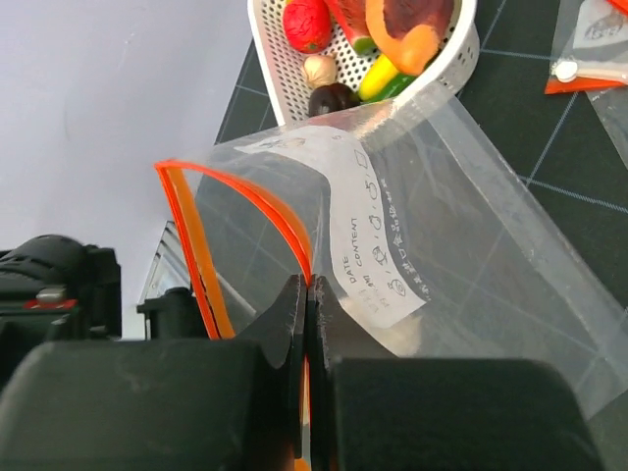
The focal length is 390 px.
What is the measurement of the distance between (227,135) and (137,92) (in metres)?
0.160

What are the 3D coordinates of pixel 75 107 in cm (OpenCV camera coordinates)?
(-37.7, -20.0, 59.6)

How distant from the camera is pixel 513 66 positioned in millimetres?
366

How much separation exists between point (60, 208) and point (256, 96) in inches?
15.08

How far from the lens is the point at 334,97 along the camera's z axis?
17.32 inches

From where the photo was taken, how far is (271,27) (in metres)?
0.530

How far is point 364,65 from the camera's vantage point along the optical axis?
481 mm

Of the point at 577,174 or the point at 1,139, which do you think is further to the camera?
the point at 1,139

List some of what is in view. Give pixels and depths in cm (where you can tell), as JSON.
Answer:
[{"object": "clear zip-top bag", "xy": [442, 227]}, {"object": "watermelon wedge", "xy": [345, 22], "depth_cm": 42.4}]

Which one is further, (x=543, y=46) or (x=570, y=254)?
(x=543, y=46)

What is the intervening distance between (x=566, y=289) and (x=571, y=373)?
0.066 meters

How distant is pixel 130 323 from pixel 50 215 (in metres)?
0.279

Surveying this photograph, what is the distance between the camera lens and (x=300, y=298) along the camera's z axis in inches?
4.39

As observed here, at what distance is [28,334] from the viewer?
169 mm

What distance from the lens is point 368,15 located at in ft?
1.397

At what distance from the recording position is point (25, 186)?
0.601 metres

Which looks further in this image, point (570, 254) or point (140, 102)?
point (140, 102)

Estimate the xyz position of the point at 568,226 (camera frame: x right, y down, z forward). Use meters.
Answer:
(0.212, -0.007, 0.319)
